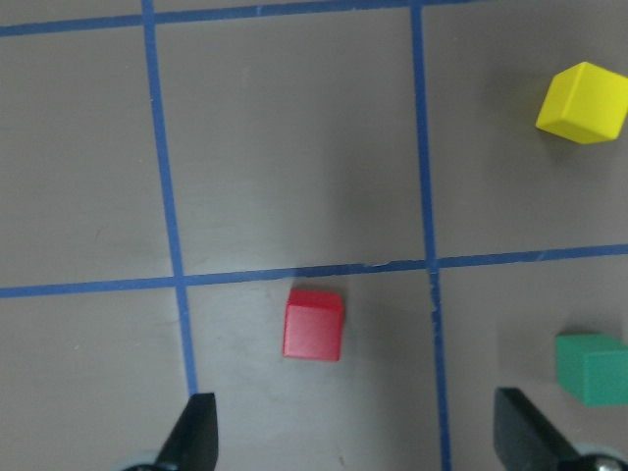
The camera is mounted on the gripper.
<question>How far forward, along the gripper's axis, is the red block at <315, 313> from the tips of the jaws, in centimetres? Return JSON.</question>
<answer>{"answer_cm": 21.8}</answer>
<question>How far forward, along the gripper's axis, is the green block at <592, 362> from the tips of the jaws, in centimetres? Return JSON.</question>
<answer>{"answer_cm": 22.0}</answer>
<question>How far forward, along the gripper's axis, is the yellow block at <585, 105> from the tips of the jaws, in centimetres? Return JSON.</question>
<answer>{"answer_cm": 22.4}</answer>
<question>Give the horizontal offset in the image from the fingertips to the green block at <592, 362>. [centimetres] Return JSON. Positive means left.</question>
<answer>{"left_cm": -22.0}</answer>
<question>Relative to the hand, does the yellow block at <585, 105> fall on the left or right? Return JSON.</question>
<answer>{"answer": "right"}</answer>
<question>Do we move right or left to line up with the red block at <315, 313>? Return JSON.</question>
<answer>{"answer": "left"}</answer>
